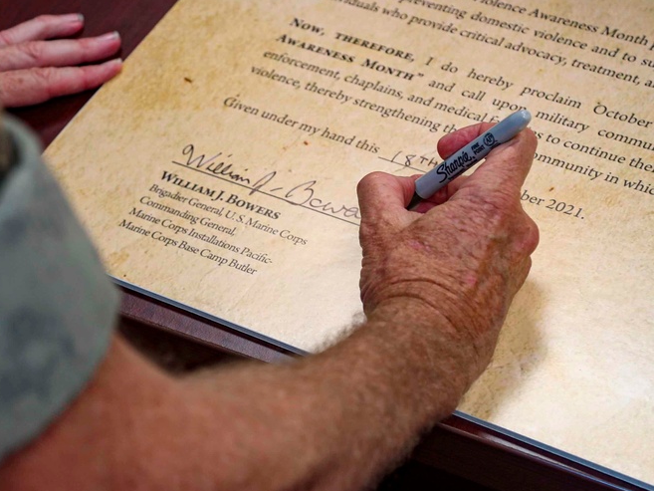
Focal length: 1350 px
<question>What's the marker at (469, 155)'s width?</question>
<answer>From the image, the width of the marker at (469, 155) is estimated at 1.1 cm.</answer>
